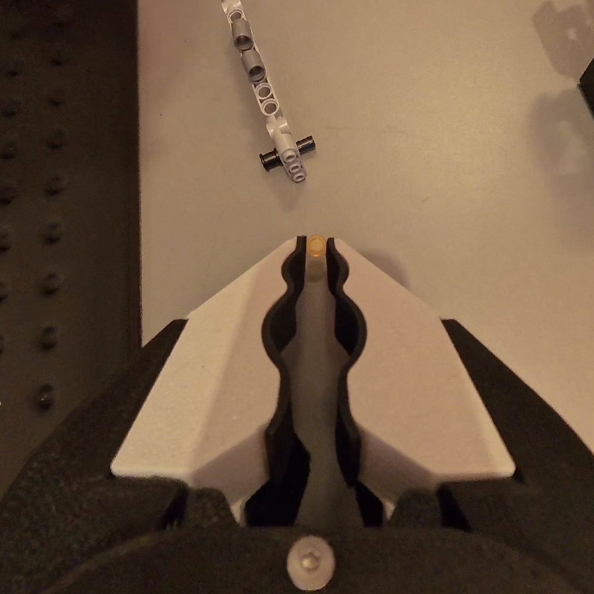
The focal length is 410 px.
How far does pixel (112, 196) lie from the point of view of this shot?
17.7 centimetres

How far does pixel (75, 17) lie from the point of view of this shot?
19.3 centimetres

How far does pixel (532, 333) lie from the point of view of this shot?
14.2 centimetres

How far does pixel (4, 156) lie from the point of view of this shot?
18.4 centimetres

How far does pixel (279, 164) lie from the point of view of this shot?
17.3 centimetres

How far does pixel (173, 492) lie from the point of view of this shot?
6.3 centimetres

